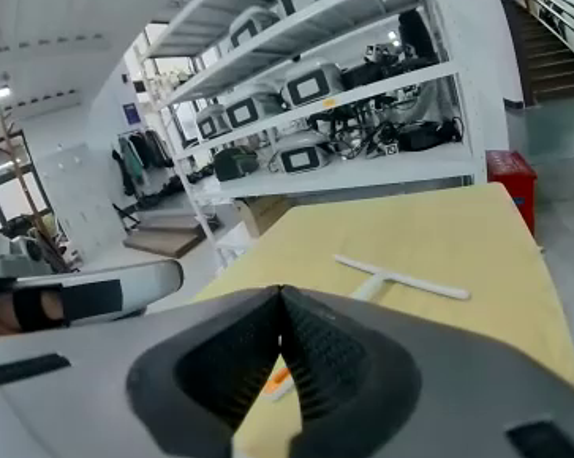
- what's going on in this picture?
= a gripper is over a yellow table with a white t-shaped tool on it, in a workshop-like room with shelves full of equipment.
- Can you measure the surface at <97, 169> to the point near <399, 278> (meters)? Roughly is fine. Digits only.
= 4.8
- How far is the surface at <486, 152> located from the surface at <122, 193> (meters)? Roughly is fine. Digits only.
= 5.2
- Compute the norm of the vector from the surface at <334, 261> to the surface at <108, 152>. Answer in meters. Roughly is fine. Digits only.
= 5.0
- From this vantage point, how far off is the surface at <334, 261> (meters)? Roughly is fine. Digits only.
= 0.5
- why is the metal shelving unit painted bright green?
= it isn't green, the shelving unit is white.
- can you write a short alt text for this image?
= wrist camera view of a dark gripper above a table, with storage shelves and a staircase in the background.
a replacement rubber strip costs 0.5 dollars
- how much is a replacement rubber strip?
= it costs 0.5 dollars.
